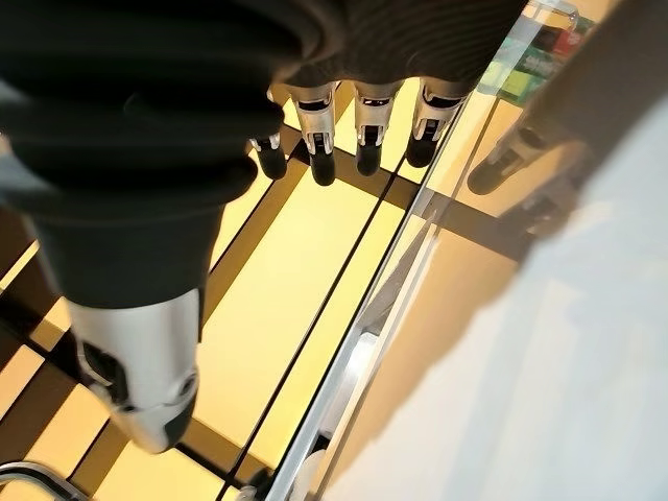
Of the surface at (543, 205) and the surface at (359, 36), the one sitting further away is the surface at (543, 205).
The segment joining the surface at (264, 125) and the surface at (359, 36) has a length of 3.0 cm.
Of the pair the surface at (264, 125) and the surface at (544, 378), the one farther out is the surface at (544, 378).
